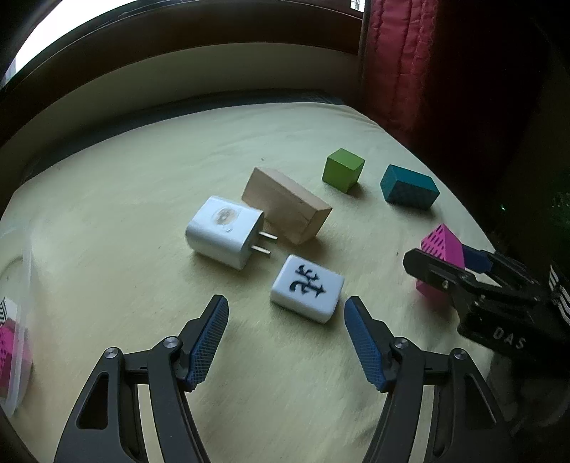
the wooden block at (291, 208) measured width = 1.4 in
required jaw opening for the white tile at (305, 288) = 1.5 in
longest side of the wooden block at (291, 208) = 2.5 in
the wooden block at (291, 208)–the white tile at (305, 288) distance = 2.2 in
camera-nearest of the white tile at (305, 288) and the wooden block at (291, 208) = the white tile
